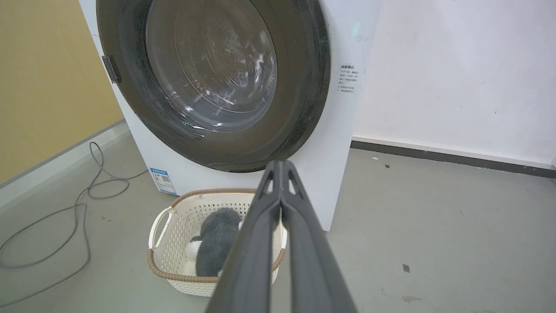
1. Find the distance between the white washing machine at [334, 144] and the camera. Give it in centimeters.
It's about 45.2 cm away.
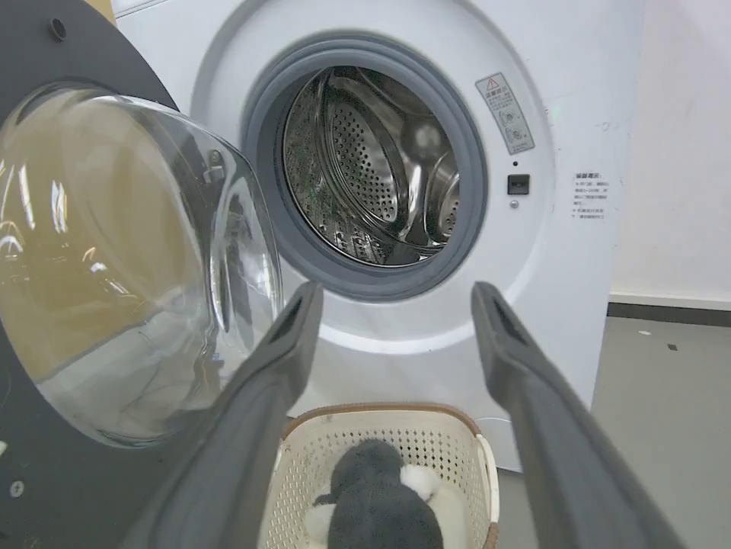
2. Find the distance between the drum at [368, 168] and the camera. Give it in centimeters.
It's about 86.5 cm away.
